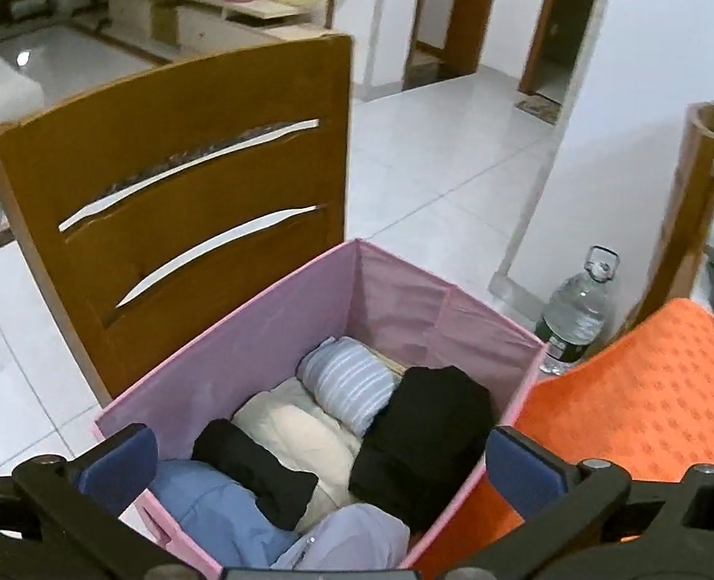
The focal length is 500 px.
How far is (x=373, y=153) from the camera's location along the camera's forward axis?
2.235 meters

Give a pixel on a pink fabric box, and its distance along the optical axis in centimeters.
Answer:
[266, 319], 59.4 centimeters

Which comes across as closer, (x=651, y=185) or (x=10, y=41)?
(x=651, y=185)

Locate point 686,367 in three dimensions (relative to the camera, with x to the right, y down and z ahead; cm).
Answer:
(35.5, 7.9, 45.8)

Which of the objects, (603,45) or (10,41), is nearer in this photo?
(603,45)

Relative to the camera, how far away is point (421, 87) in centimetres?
297.8

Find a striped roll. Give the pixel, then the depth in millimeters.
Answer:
(346,374), 680 millimeters

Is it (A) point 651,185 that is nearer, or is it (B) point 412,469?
(B) point 412,469

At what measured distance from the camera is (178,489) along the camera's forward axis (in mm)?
534

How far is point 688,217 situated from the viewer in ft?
2.309

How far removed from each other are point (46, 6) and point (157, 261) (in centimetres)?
487.0

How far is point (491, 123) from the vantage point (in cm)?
272.3

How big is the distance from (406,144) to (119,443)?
237.7 cm

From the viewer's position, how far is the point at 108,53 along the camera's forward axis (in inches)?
118.82

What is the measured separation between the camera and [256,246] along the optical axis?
618mm

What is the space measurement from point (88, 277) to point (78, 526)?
1.440ft

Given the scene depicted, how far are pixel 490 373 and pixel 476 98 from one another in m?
2.747

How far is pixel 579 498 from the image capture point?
75mm

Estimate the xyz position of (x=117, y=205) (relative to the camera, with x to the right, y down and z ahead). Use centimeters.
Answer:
(-22.5, -8.2, 44.1)

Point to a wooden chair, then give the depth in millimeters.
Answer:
[197, 176], 511 millimeters

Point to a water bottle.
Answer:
(574, 313)
